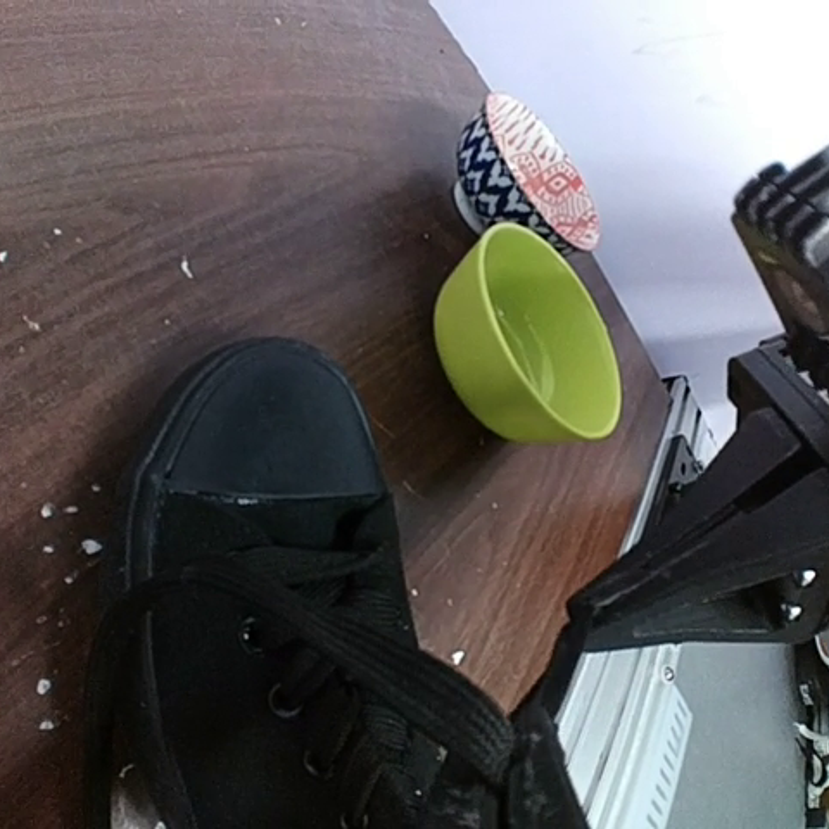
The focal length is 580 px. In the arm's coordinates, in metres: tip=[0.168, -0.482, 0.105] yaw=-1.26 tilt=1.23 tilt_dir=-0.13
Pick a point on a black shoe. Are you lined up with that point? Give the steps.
Black shoe: at (265, 681)
Going straight down, the gripper lands at: (365, 736)
Offset right in the image ≈ -0.018 m
Offset up in the image ≈ 0.011 m
Image right, in the arm's axes = (cos(yaw), sin(yaw)) = (cos(-1.26), sin(-1.26)) = (0.306, -0.952)
Image up, in the arm's axes = (-sin(yaw), cos(yaw)) = (0.952, 0.306)
Move = offset right × image right + offset up × image up = -0.018 × (0.306, -0.952) + 0.011 × (0.952, 0.306) = (0.005, 0.021) m
Target = tip + move = (0.168, -0.482) + (0.005, 0.021) = (0.173, -0.461) m
Distance to move = √(0.005² + 0.021²) = 0.022 m
Lined up (within 0.02 m)? 0.022 ≥ 0.02, so no
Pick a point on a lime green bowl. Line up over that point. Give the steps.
Lime green bowl: at (525, 315)
Going straight down, the gripper lands at: (365, 736)
Offset right in the image ≈ 0.098 m
Offset up in the image ≈ 0.222 m
Image right, in the arm's axes = (cos(yaw), sin(yaw)) = (cos(-1.26), sin(-1.26)) = (0.306, -0.952)
Image up, in the arm's axes = (-sin(yaw), cos(yaw)) = (0.952, 0.306)
Move = offset right × image right + offset up × image up = 0.098 × (0.306, -0.952) + 0.222 × (0.952, 0.306) = (0.241, -0.025) m
Target = tip + move = (0.168, -0.482) + (0.241, -0.025) = (0.409, -0.507) m
Distance to move = √(0.241² + (-0.025)²) = 0.242 m
Lined up before moving (within 0.02 m)? 0.242 ≥ 0.02, so no
